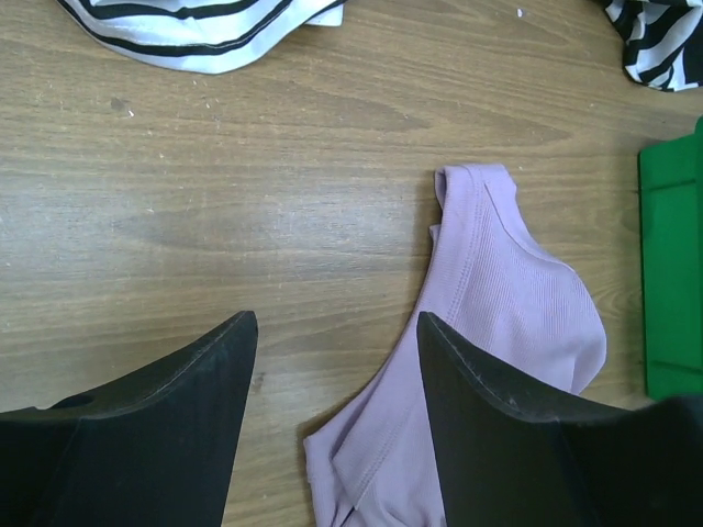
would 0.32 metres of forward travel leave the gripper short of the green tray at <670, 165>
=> no
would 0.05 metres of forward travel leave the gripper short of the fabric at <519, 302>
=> yes
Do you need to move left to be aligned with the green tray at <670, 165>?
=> no
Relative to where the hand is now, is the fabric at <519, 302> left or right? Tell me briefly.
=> The side of the gripper that the fabric at <519, 302> is on is the right.
